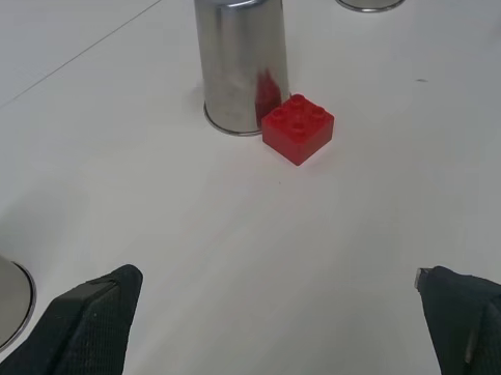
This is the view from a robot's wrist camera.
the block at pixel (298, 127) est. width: 37 millimetres
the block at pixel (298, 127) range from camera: 240 millimetres
